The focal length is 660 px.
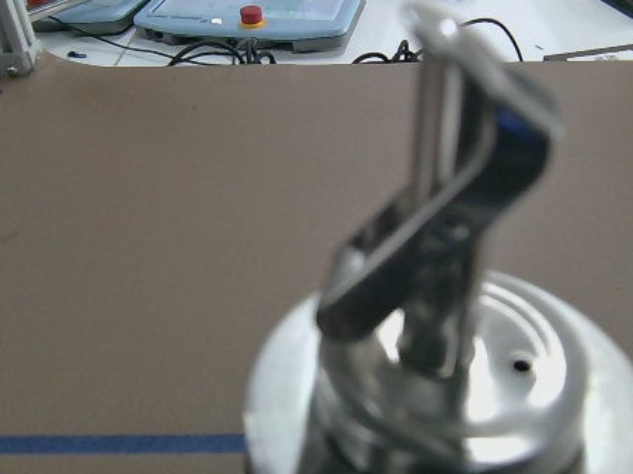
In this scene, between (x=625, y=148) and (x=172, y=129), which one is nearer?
(x=625, y=148)

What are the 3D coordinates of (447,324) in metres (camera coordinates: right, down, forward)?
(0.033, 0.022, 0.162)

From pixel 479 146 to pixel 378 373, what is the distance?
0.235 ft

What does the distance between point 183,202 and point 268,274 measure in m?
0.10

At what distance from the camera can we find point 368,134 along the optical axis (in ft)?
1.71

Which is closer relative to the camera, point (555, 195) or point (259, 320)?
point (259, 320)

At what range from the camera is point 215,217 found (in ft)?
1.47

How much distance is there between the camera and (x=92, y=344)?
1.204 ft

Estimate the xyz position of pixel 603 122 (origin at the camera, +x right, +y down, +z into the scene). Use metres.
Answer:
(0.234, -0.093, 0.523)

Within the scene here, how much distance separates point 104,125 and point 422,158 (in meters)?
0.45

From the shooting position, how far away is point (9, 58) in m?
0.59

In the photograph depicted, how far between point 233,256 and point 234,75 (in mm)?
250

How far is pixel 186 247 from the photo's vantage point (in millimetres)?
427

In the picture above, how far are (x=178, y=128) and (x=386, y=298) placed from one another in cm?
41.8

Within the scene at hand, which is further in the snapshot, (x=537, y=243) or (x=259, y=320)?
(x=537, y=243)

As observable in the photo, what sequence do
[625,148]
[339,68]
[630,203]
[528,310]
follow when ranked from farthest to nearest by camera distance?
[339,68], [625,148], [630,203], [528,310]

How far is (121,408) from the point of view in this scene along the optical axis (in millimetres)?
334

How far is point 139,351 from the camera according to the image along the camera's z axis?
0.36 metres

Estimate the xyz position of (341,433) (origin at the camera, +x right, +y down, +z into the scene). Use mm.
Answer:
(7, 52, 174)

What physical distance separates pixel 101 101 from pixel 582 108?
0.41 meters

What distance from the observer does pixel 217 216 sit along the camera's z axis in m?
0.45

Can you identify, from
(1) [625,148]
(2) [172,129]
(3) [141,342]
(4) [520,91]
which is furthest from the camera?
(2) [172,129]

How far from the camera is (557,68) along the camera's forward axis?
597 mm
